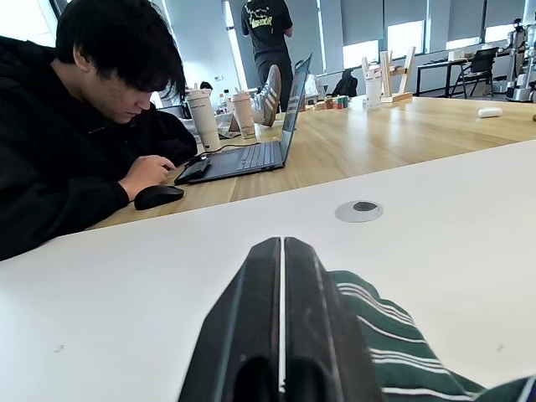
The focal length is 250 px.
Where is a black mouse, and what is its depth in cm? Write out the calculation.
Pixel: (155, 196)
Endpoints: (134, 202), (179, 189)
Size in pixels = sqrt((179 - 134)**2 + (202 - 189)**2) = 47 px
Real size ~ 8.6 cm
Depth = focal length * real size / size in pixels = 250 * 8.6 / 47 = 45.7 cm
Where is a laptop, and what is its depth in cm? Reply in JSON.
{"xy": [265, 157], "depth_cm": 61.1}
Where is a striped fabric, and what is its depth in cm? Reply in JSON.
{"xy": [410, 373], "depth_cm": 13.5}
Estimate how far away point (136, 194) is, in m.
0.495
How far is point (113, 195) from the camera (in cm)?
48.7
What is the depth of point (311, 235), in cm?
28.4
